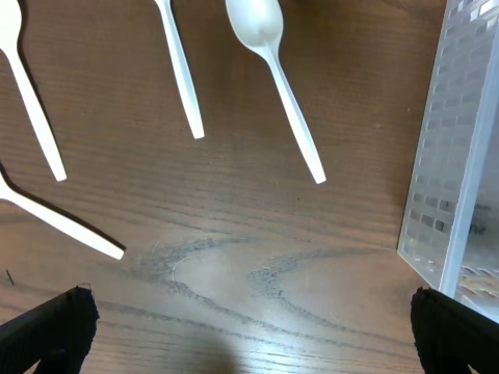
> As pictured, are the gripper fingers to the left or the right of the white container at [489, 244]?
Left.
> If the gripper travels 3 in the way it's pointing, do its fingertips stop short of the point level with the white container at [489, 244]? Answer yes or no.
Yes.
